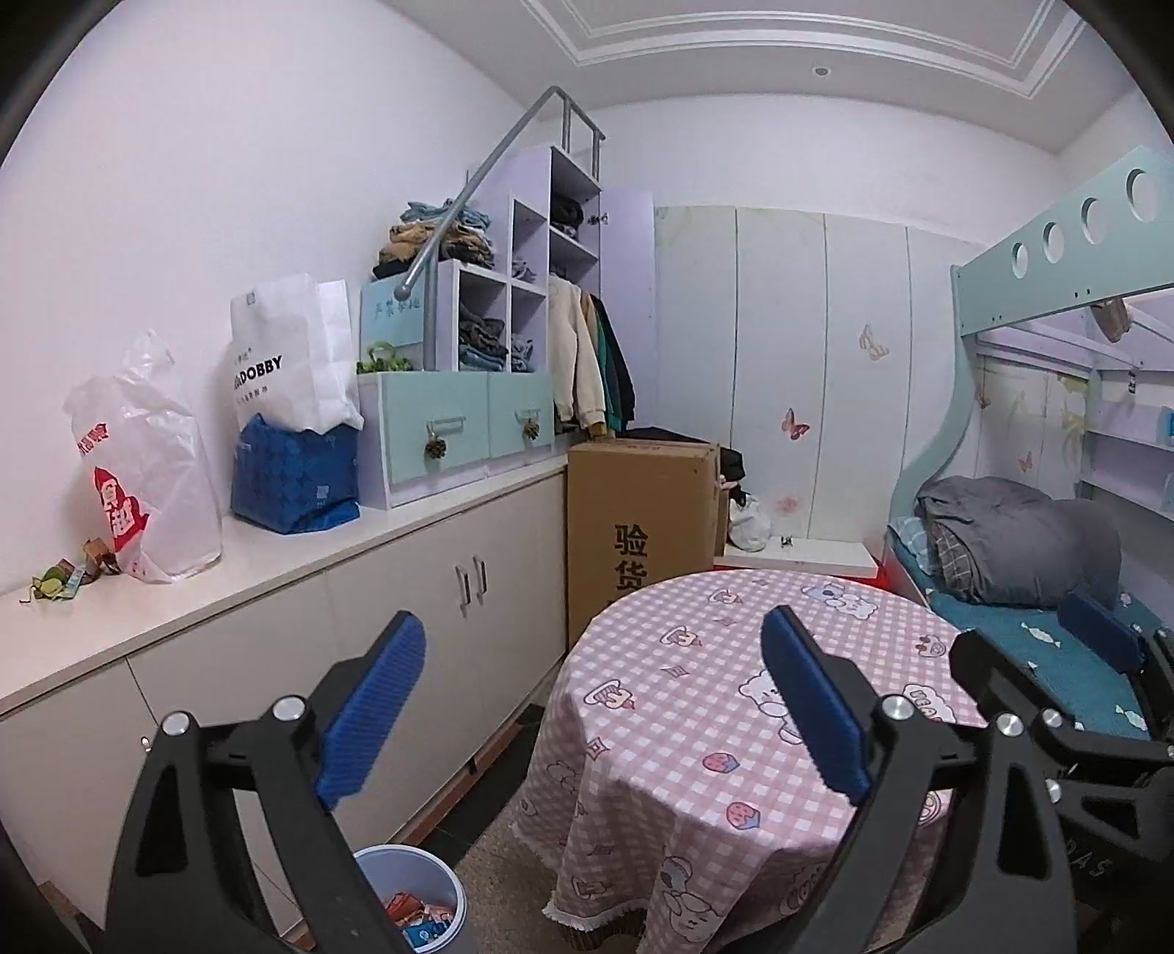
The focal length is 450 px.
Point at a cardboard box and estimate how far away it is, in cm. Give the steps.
Location: (642, 501)
Edge pixels: (567, 542), (714, 542)
Size in the image = 714 - 567 = 147 px
Physical size ≈ 46.7 cm
Depth = focal length · physical size / size in the image = 450 · 46.7 / 147 = 143.0 cm
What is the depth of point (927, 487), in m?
1.533
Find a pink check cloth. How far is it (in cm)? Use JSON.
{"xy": [674, 793], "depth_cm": 31.0}
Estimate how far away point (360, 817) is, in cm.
66.4
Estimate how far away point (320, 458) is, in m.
0.761
